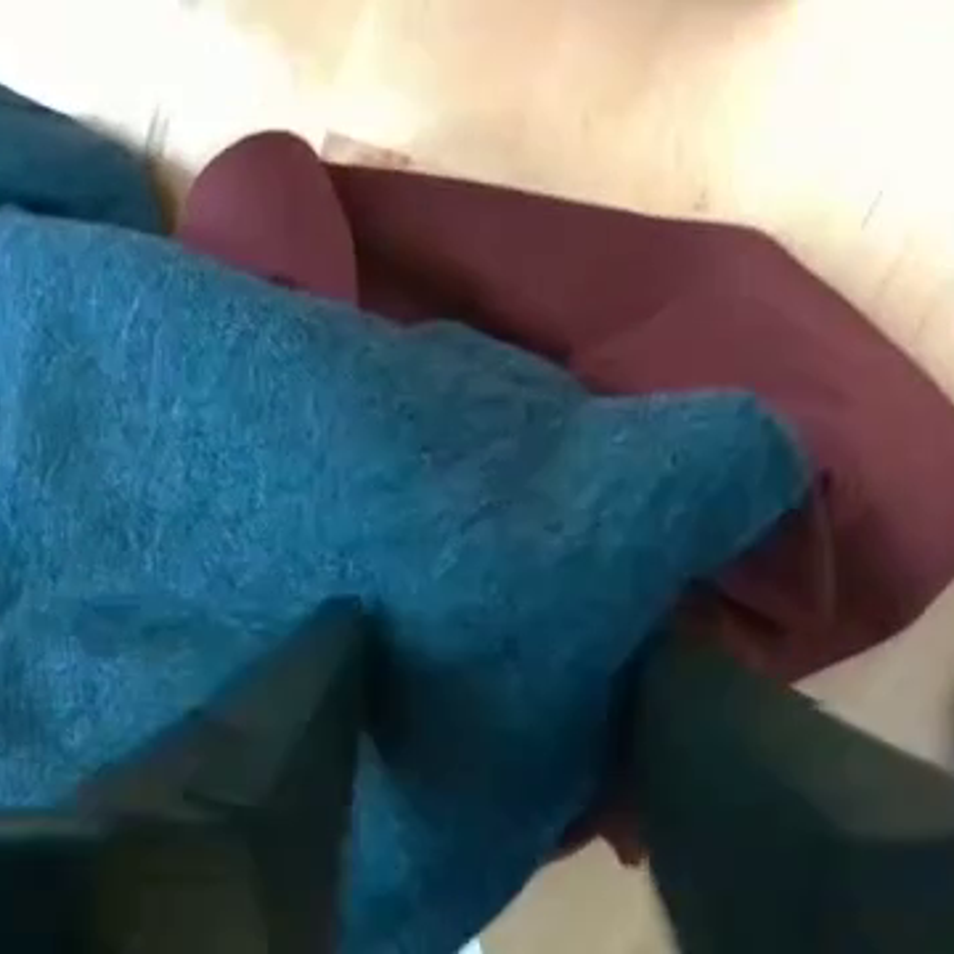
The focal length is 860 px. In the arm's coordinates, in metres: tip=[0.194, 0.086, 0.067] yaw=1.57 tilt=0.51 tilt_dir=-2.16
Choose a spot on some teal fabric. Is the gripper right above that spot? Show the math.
Teal fabric: at (226, 454)
Where the gripper would land: (481, 633)
Error right in the picture ≈ -0.040 m
Error up in the picture ≈ 0.022 m
Picture right, in the arm's axes = (cos(yaw), sin(yaw)) = (cos(1.57), sin(1.57)) = (0.001, 1.000)
Picture up, in the arm's axes = (-sin(yaw), cos(yaw)) = (-1.000, 0.001)
Move = error right × picture right + error up × picture up = -0.040 × (0.001, 1.000) + 0.022 × (-1.000, 0.001) = (-0.022, -0.040) m
Target = tip + move = (0.194, 0.086) + (-0.022, -0.040) = (0.172, 0.046) m
Length of the move = √((-0.022)² + (-0.040)²) = 0.046 m
Lined up (within 0.02 m)? 0.046 ≥ 0.02, so no
